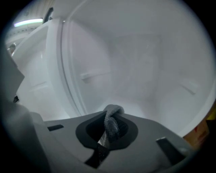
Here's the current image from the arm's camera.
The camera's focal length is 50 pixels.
<question>So how far away from us is the grey cloth located at [113, 118] in this picture? Tell me briefly.</question>
<answer>Approximately 3.1 inches.</answer>
<question>So how far away from us is the spot at pixel [104, 120] in this picture? Tell me briefly.</question>
<answer>Approximately 3.1 inches.</answer>
<question>So how far away from us is the spot at pixel [95, 116] in this picture? Tell me briefly.</question>
<answer>Approximately 2.8 inches.</answer>
<question>So how far away from us is the spot at pixel [117, 110] in this picture? Tell me briefly.</question>
<answer>Approximately 3.4 inches.</answer>
<question>So how far away from us is the spot at pixel [119, 124] in this picture? Tell me briefly.</question>
<answer>Approximately 2.7 inches.</answer>
<question>So how far away from us is the spot at pixel [123, 126] in this picture? Tell me briefly.</question>
<answer>Approximately 2.4 inches.</answer>
<question>Q: distance between the grey cloth located at [113, 118] and the spot at pixel [95, 116]? Tell me briefly.</question>
<answer>It's about 1.2 inches.</answer>
<question>Estimate depth: the spot at pixel [95, 114]. Tell me briefly.</question>
<answer>The depth is 3.1 inches.</answer>
